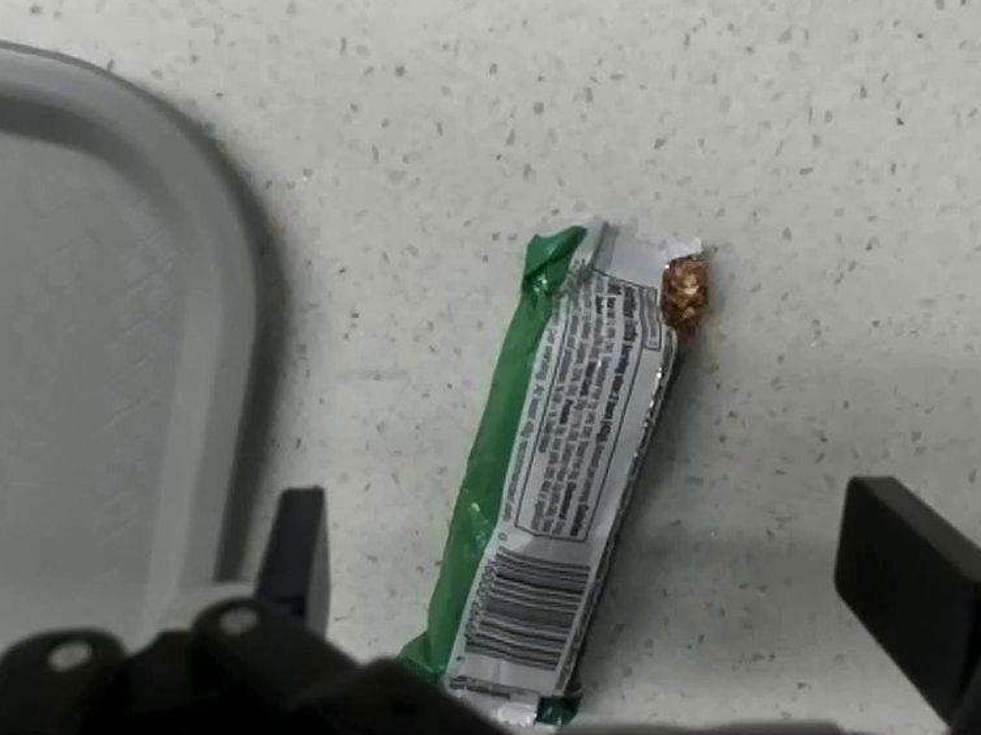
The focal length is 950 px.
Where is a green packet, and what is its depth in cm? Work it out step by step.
Position in the image: (590, 347)
Edge pixels: (473, 442), (629, 490)
Size in the image = √((629 − 473)² + (490 − 442)²) = 163 px
Real size ≈ 4.0 cm
Distance = focal length × real size / size in the image = 950 × 4.0 / 163 = 23.3 cm
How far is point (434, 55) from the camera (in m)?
0.229
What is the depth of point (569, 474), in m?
0.230
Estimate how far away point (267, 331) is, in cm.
24.6
